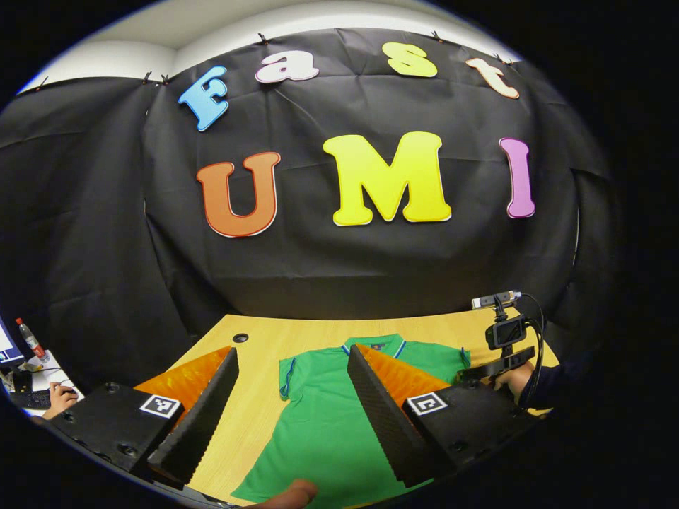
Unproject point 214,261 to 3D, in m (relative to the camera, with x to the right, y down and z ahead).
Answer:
(-0.424, 0.025, 0.688)

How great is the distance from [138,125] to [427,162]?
1047mm

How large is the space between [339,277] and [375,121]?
54.3 cm

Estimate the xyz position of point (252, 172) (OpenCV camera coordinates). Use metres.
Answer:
(-0.264, -0.299, 0.638)

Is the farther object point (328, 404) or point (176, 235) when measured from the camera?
point (176, 235)

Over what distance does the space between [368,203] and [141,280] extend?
0.817 meters

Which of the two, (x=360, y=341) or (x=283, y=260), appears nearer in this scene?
(x=360, y=341)

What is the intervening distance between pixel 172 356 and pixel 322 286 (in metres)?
0.726

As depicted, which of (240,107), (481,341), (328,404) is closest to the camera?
(328,404)

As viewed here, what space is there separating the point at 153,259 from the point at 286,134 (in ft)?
2.235

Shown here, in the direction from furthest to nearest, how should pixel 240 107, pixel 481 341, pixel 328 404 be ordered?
pixel 240 107 → pixel 481 341 → pixel 328 404

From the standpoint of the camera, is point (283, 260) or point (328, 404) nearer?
point (328, 404)

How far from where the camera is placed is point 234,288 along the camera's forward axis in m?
0.712

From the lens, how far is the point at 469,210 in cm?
59.1

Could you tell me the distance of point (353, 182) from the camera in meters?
0.612

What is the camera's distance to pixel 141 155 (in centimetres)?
52.3

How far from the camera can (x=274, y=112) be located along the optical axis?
0.586 m

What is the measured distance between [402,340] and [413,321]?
12.7cm

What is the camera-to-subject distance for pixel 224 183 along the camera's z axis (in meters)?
0.644

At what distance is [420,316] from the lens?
70.5 cm

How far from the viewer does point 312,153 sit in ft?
2.010

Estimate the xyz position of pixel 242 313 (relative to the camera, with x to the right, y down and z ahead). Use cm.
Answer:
(-35.2, 25.2, 75.7)

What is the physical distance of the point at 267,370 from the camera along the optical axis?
47.8 cm
